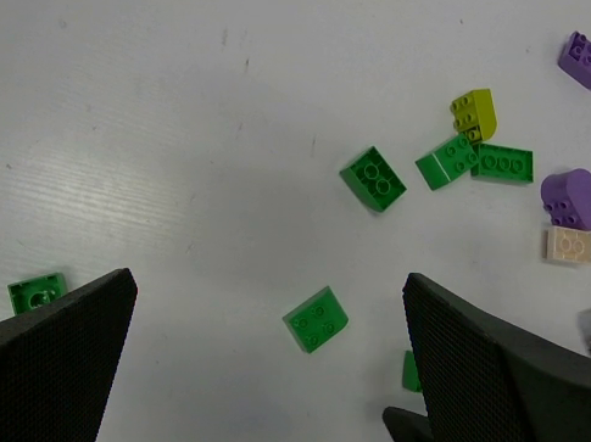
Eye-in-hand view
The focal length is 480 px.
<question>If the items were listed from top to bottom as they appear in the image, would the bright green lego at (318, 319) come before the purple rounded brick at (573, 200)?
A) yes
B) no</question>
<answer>B</answer>
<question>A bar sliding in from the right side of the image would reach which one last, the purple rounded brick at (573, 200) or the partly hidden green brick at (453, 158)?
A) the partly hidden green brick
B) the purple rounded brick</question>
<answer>A</answer>
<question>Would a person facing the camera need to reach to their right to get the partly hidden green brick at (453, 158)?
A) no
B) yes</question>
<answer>A</answer>
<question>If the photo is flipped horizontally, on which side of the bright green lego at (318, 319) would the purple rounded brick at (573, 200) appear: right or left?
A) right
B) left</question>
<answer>B</answer>
